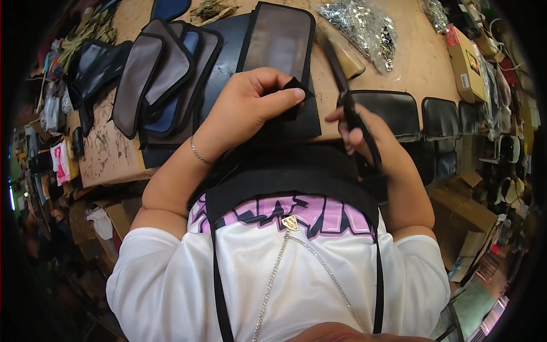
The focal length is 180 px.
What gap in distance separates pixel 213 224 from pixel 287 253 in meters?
0.089

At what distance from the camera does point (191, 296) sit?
0.112m

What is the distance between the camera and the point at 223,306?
0.118 meters

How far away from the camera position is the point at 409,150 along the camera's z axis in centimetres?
58.4

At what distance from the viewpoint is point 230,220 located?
0.602 ft

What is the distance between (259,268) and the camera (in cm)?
15.8

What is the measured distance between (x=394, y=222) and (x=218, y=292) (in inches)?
12.31

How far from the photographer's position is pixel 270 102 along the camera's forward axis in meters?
0.169

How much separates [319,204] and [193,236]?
147 mm

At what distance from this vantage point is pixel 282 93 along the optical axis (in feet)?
0.558

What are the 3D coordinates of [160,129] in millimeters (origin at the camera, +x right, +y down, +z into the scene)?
(-234, -78, 285)

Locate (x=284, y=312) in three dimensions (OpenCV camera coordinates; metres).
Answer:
(0.006, 0.136, 0.125)

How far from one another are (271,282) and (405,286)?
153mm

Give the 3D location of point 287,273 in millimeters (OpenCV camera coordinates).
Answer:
(9, 109, 160)

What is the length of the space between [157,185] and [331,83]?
372 mm

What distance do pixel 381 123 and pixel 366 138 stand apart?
50 mm

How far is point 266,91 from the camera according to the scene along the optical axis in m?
0.191

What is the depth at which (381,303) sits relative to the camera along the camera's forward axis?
120mm
